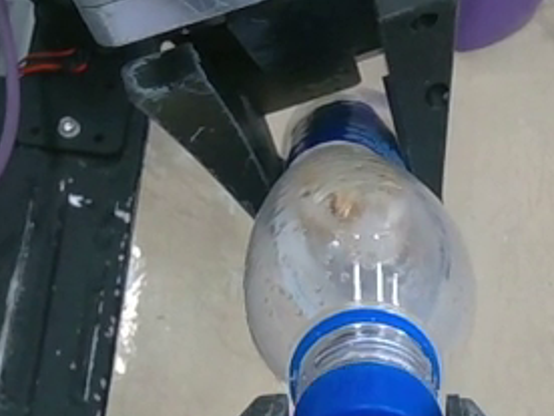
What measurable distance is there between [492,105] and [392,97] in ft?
1.210

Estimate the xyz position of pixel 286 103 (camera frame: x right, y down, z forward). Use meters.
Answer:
(0.004, -0.034, 0.275)

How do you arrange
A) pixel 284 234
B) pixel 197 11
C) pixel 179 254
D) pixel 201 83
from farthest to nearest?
pixel 179 254 → pixel 201 83 → pixel 284 234 → pixel 197 11

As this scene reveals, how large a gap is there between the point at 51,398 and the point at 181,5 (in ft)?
1.191

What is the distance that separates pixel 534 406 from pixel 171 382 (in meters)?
0.235

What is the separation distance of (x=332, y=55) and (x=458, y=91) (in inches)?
14.18

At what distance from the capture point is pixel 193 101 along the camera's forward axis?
22.9 cm

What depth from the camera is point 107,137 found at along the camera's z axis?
0.546 metres

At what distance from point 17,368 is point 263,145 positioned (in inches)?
11.51

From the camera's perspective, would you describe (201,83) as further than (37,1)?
No

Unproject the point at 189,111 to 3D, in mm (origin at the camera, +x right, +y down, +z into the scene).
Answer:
(-24, -26, 233)

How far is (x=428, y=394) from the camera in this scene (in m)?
0.138

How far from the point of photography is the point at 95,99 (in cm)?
55.5

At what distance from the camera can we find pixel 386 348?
0.153 m

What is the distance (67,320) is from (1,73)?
17.8 cm

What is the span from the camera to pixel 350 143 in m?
0.237

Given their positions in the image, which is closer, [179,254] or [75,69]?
[179,254]

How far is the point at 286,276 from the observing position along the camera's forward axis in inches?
7.60

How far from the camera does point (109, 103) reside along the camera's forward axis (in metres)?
0.555

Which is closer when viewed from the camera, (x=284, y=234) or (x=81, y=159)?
(x=284, y=234)

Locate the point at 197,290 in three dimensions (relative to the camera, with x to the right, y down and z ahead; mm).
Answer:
(-50, 53, 515)

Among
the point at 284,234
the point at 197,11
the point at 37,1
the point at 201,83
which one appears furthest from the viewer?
the point at 37,1

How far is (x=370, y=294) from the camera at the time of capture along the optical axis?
17.9cm
